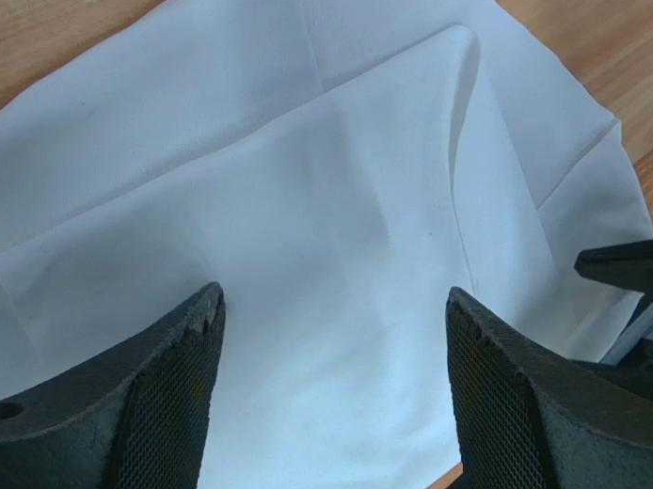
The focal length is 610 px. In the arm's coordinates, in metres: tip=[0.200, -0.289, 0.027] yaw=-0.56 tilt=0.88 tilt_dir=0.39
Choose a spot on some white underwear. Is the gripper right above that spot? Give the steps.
White underwear: at (333, 192)
Spot straight below the gripper: (289, 282)
Error right in the image ≈ 0.013 m
Error up in the image ≈ 0.024 m
Image right, in the arm's axes = (cos(yaw), sin(yaw)) = (cos(-0.56), sin(-0.56)) = (0.847, -0.531)
Image up, in the arm's axes = (-sin(yaw), cos(yaw)) = (0.531, 0.847)
Move = error right × image right + error up × image up = 0.013 × (0.847, -0.531) + 0.024 × (0.531, 0.847) = (0.024, 0.013) m
New position = tip + move = (0.200, -0.289) + (0.024, 0.013) = (0.224, -0.276) m
Length of the move = √(0.024² + 0.013²) = 0.027 m
Lined up (within 0.02 m)? 0.027 ≥ 0.02, so no
